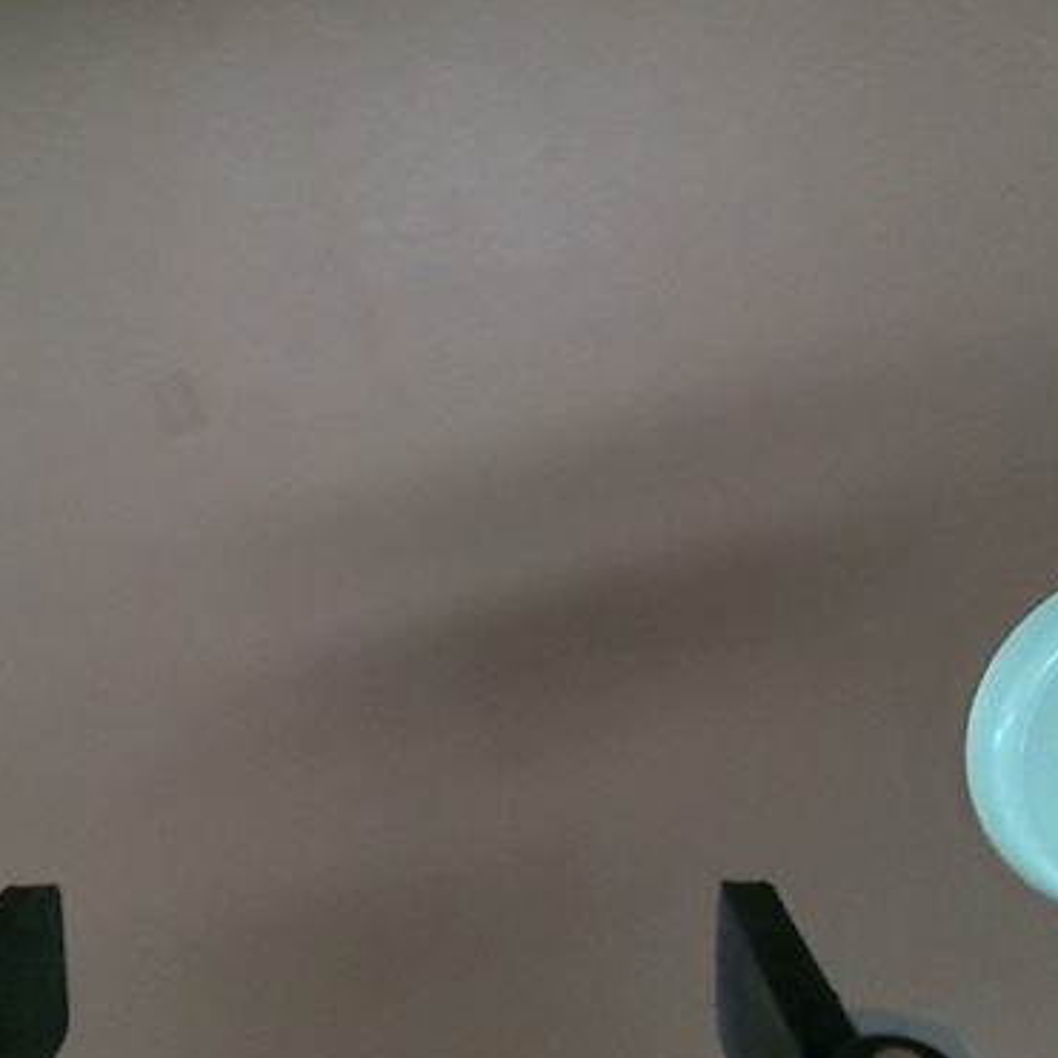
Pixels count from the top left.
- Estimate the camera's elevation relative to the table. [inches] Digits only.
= 19.6
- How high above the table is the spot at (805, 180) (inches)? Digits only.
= 0.0
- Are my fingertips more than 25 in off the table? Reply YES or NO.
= NO.
